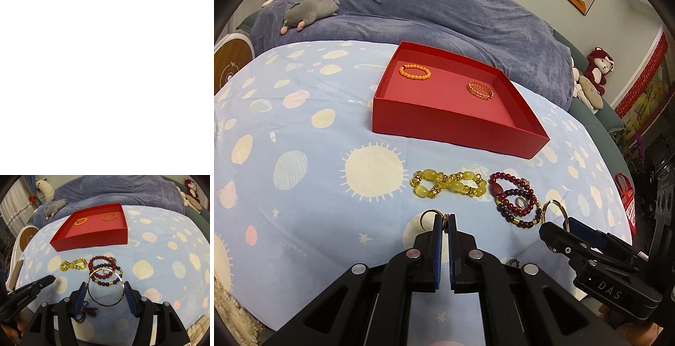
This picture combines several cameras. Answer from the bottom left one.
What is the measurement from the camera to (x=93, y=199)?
2.511 feet

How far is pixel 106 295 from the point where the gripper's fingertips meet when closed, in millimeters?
32

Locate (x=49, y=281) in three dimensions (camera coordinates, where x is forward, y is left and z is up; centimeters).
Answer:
(13.9, 11.6, -3.8)

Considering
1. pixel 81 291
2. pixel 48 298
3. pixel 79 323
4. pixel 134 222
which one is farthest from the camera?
pixel 134 222

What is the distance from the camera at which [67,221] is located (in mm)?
301

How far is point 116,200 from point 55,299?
0.954 metres

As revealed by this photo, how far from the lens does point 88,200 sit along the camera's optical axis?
0.808 m

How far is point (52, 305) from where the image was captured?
6.8cm

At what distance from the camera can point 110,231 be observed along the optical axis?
6.99 inches

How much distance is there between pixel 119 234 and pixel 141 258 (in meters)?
0.077

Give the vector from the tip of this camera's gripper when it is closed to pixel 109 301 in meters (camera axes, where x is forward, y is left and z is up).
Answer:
(0.012, -0.007, -0.034)

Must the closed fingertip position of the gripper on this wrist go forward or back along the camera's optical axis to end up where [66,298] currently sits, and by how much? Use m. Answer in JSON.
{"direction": "back", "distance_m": 0.054}

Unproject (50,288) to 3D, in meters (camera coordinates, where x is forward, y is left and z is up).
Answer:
(0.180, 0.150, -0.067)

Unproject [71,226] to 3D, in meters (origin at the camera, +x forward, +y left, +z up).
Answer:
(0.333, 0.160, 0.176)

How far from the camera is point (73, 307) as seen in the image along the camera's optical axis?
0.224ft

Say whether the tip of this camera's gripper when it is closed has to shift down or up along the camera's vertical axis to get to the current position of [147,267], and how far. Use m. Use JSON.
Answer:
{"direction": "up", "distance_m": 0.028}

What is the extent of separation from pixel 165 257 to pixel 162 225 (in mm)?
167

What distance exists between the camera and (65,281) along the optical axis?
7.22 inches

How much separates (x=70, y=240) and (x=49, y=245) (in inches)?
7.49

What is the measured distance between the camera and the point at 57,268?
21.4cm

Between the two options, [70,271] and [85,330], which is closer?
[85,330]

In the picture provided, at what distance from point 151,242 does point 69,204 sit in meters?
1.300

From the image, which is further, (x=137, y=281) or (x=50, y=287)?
(x=50, y=287)

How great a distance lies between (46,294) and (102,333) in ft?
0.575

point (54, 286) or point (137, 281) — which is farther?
point (54, 286)

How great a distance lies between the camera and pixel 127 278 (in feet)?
0.519

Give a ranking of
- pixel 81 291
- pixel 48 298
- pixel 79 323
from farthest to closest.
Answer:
pixel 48 298 → pixel 79 323 → pixel 81 291
